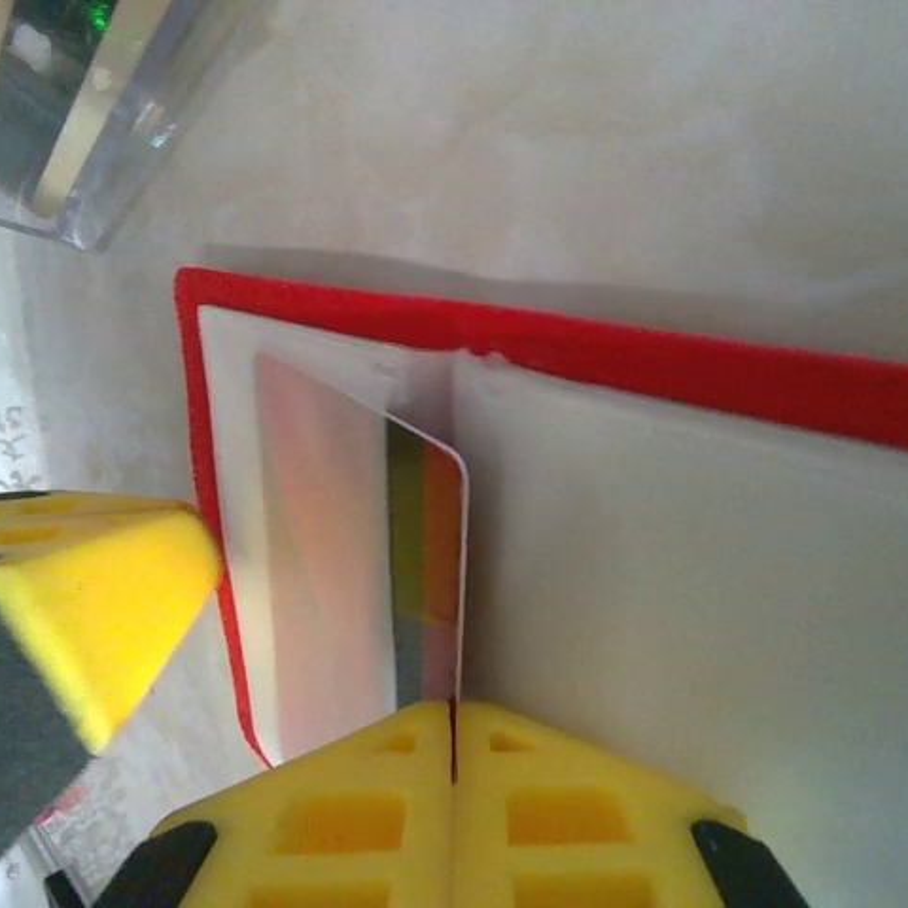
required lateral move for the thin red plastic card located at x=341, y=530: left
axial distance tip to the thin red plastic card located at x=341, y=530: 2 cm
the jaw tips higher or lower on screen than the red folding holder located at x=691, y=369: lower
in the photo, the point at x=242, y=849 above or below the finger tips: below
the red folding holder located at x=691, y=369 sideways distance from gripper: right 2 cm
